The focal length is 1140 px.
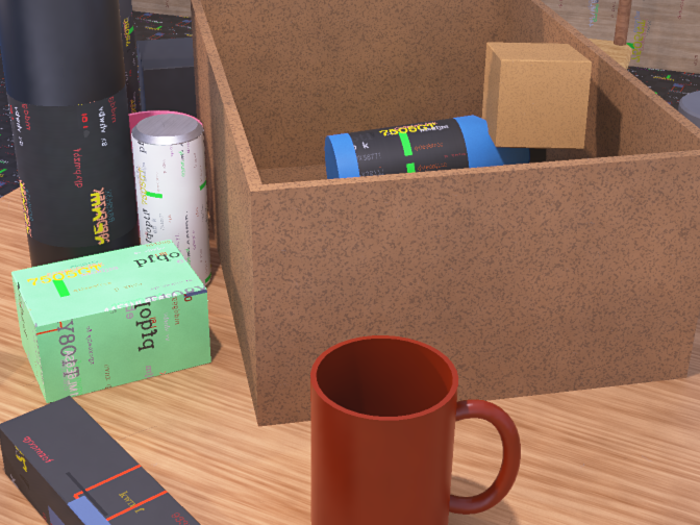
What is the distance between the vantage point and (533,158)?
87.0 cm

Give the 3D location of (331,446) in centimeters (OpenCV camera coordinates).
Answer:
(-0.9, 9.5, 58.9)

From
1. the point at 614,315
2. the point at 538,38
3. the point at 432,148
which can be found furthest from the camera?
the point at 538,38

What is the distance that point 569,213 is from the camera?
28.11 inches

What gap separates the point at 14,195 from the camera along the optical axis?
3.408ft

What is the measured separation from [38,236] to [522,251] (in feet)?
1.25

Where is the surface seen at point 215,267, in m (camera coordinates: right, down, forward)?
(-0.110, 0.004, 0.927)

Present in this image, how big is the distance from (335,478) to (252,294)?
0.15 m

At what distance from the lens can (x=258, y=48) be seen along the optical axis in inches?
40.52

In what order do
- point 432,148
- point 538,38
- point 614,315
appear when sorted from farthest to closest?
point 538,38 → point 432,148 → point 614,315

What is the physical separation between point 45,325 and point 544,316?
0.32 meters

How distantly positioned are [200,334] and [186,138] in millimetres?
145

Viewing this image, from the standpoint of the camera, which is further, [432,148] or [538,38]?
[538,38]

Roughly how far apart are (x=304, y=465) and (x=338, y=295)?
10.8 centimetres

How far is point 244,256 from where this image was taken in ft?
2.40

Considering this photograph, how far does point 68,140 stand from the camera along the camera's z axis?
82.7 centimetres

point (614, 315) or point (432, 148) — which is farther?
point (432, 148)

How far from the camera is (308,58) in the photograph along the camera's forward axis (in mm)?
1044

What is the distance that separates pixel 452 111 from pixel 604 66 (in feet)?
0.83

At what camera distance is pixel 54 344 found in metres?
0.74

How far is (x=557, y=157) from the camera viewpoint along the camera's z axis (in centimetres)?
97.5

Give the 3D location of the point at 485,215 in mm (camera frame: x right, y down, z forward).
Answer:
(83, -29, 702)
